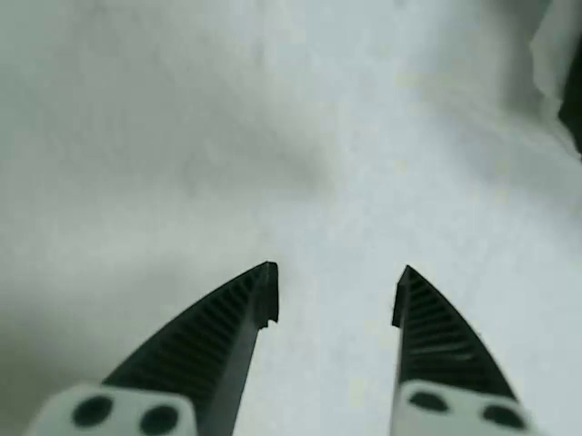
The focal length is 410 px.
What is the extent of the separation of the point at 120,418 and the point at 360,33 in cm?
14.5

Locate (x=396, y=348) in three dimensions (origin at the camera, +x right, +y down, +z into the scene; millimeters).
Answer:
(41, 55, 174)

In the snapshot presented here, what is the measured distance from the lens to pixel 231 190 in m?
0.159

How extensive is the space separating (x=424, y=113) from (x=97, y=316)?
0.151m

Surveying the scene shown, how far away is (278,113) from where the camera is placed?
0.516 ft

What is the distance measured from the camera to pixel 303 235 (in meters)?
0.164

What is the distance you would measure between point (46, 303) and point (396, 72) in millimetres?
161

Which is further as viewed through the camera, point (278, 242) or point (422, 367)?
point (278, 242)

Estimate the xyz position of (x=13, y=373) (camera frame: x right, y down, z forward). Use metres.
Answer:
(-0.112, 0.061, 0.160)

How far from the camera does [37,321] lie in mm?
158

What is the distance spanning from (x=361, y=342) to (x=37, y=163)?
14.4cm

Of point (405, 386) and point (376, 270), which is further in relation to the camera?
point (376, 270)

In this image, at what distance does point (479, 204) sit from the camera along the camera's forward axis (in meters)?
0.169

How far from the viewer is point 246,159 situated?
0.158 metres

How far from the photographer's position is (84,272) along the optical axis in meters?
0.158

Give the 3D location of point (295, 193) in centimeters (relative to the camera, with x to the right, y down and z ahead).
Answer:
(-0.2, -1.0, 16.2)

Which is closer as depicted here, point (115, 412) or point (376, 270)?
point (115, 412)

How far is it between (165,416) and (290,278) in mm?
95

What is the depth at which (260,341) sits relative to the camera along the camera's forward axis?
6.63 inches

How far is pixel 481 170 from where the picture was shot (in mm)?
167

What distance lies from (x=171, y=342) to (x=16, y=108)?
114mm
